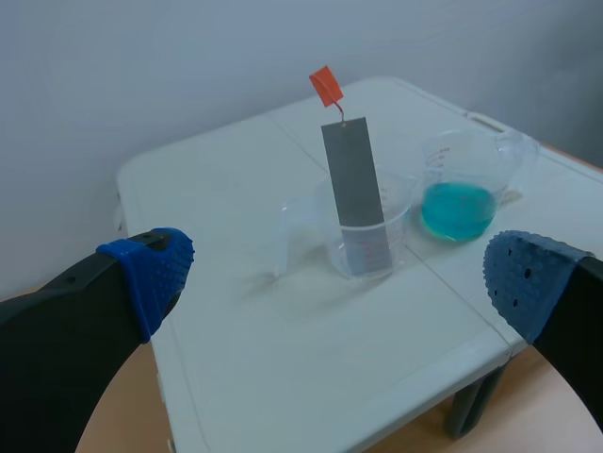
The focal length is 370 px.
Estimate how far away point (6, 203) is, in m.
0.638
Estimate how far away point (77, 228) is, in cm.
72.7
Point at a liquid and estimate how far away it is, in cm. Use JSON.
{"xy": [457, 209], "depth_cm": 38.4}
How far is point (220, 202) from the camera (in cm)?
49.1
